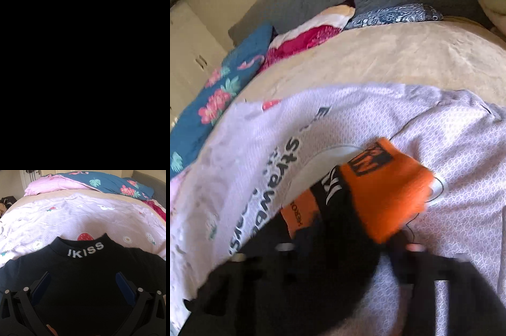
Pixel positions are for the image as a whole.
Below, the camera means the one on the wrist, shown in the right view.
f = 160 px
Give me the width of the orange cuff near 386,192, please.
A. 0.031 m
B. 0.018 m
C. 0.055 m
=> C.
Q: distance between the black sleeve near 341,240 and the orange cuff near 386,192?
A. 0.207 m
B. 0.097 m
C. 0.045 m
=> C.
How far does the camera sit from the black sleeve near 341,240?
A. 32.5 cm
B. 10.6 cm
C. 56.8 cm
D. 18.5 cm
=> B.
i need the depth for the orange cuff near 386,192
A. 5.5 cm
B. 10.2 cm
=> B.
